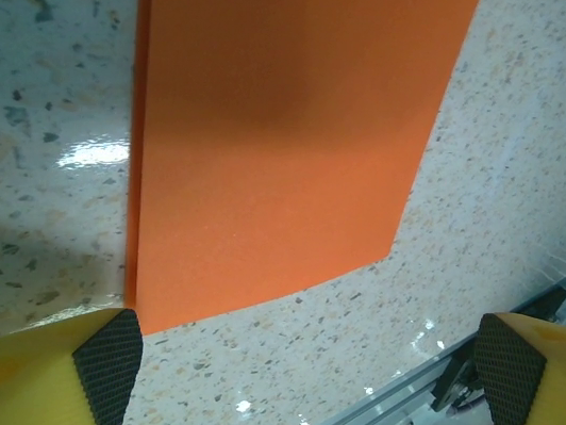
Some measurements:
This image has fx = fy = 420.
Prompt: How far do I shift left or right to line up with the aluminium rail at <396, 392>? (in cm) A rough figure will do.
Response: right by 6 cm

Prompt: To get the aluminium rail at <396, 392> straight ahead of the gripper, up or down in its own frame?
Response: down

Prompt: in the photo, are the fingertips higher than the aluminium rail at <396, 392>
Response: yes

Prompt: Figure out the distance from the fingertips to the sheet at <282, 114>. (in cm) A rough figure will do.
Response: 5 cm

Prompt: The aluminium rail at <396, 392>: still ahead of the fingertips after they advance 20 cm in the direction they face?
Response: no

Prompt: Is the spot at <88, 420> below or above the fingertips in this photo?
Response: below

